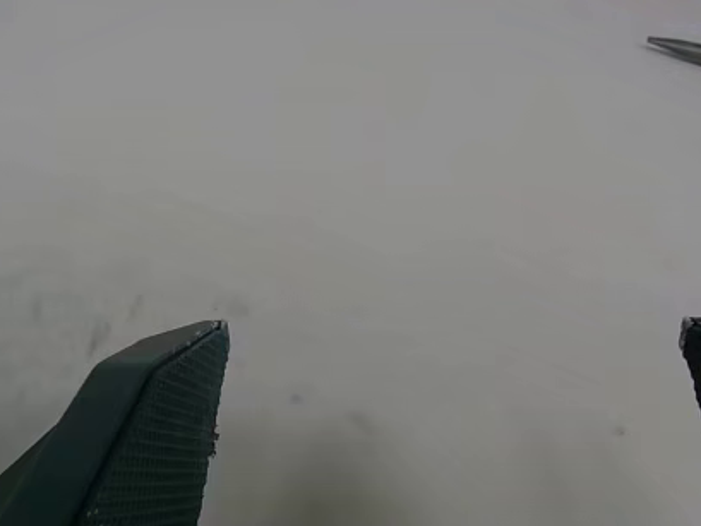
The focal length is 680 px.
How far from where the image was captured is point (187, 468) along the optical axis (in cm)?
8.5

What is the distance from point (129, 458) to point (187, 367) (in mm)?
20

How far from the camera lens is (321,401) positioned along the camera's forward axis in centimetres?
14.9

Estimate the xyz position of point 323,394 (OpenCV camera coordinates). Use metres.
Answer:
(-0.006, 0.029, 0.151)

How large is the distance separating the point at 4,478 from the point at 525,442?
0.353ft

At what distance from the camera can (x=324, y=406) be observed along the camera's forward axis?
14.8 centimetres

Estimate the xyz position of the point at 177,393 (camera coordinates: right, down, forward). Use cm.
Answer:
(-2.1, 1.6, 8.3)

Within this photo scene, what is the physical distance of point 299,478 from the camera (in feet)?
0.430

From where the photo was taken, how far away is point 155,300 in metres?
0.168

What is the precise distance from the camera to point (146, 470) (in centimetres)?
7.3

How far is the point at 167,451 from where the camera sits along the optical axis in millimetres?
79

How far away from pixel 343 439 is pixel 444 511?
0.025 m

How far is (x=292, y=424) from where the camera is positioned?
0.143 meters

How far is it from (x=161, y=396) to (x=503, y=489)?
8.3 cm

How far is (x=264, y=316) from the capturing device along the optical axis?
0.169 meters

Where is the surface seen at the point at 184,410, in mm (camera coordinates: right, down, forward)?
(-21, 18, 85)

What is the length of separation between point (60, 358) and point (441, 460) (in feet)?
0.281
